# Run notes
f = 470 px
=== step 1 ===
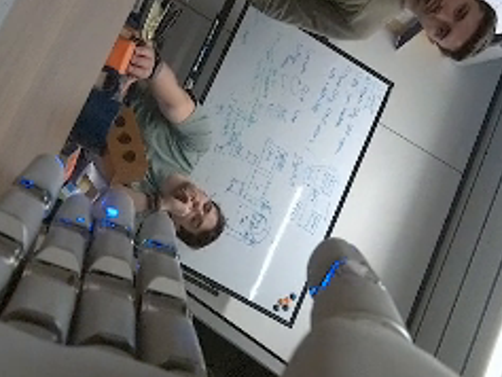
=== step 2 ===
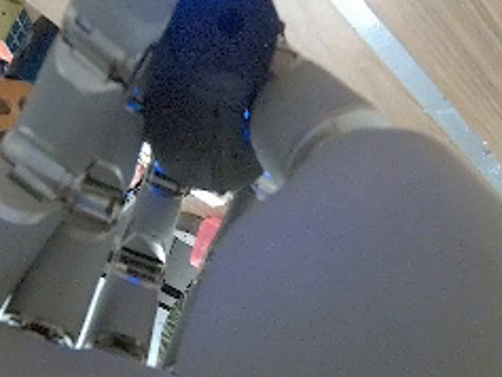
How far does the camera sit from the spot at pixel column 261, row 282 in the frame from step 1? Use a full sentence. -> Along the camera's viewing axis, the spot at pixel column 261, row 282 in the frame from step 1 is 2.11 m out.
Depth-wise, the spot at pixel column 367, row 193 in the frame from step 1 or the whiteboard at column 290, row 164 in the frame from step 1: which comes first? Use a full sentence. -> Between the spot at pixel column 367, row 193 in the frame from step 1 and the whiteboard at column 290, row 164 in the frame from step 1, the one more in the foreground is the whiteboard at column 290, row 164 in the frame from step 1.
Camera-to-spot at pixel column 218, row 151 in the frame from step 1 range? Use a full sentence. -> The spot at pixel column 218, row 151 in the frame from step 1 is at a depth of 2.14 m.
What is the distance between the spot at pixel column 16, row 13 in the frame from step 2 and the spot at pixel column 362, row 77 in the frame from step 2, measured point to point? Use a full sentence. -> Measured in 3D, the distance from the spot at pixel column 16, row 13 in the frame from step 2 to the spot at pixel column 362, row 77 in the frame from step 2 is 0.49 m.
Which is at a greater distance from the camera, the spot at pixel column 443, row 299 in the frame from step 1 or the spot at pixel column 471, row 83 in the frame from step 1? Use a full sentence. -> Comparing how far the spot at pixel column 443, row 299 in the frame from step 1 and the spot at pixel column 471, row 83 in the frame from step 1 are from the camera, the farther is the spot at pixel column 471, row 83 in the frame from step 1.
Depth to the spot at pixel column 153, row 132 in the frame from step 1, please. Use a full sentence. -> Seen from the camera, the spot at pixel column 153, row 132 in the frame from step 1 lies at a depth of 1.64 m.
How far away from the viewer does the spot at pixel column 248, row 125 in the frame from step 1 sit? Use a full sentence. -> The range from the camera to the spot at pixel column 248, row 125 in the frame from step 1 is 2.19 m.
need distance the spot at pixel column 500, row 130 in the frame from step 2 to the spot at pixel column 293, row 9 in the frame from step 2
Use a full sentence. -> A straight line from the spot at pixel column 500, row 130 in the frame from step 2 to the spot at pixel column 293, row 9 in the frame from step 2 would be 0.16 m long.
